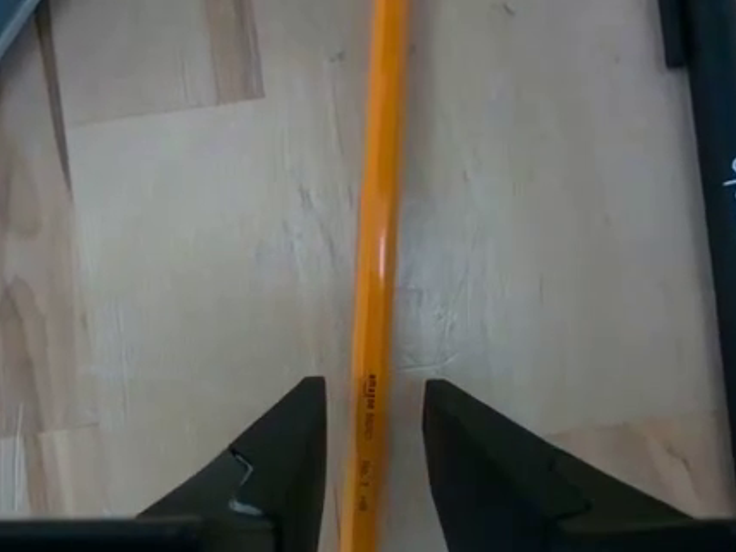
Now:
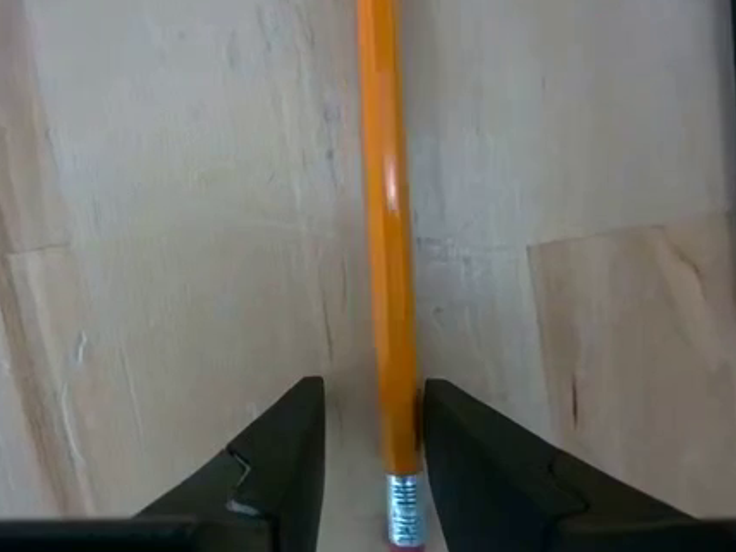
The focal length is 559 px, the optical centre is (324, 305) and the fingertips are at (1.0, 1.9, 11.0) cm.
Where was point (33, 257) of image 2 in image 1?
[63, 435]
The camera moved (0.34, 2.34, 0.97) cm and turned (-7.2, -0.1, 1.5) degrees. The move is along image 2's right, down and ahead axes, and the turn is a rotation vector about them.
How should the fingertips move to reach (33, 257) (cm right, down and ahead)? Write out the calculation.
Match in image 1: (63, 435)
Lens distortion: small
Without the rotation = (63, 435) rotated by (7.2, 0.1, -1.5) degrees = (72, 369)
Disparity in y = 369 − 257 = 112 px
Pixels from centre = 369 − 305 = 64 px
Depth = (focal length × move down − pixels from centre × move ahead) ÷ disparity = (559 × 2.34 − 64 × 0.97) ÷ 112 = (1308.06 − 62.08) ÷ 112 = 1245.98 ÷ 112 = 11.1 cm
Right of the camera = (x − centre x) × depth ÷ focal length = (33 − 324) × 11.1 ÷ 559 = -5.8 cm
Down from the camera = (y − centre y) × depth ÷ focal length = (257 − 305) × 11.1 ÷ 559 = -1.0 cm
Offset = (right, down, depth) − fingertips = (-5.8, -1.0, 11.1) − (1.0, 1.9, 11.0) = (-6.8, -2.9, 0.1) cm
Would closing now pinch that exact spot? no
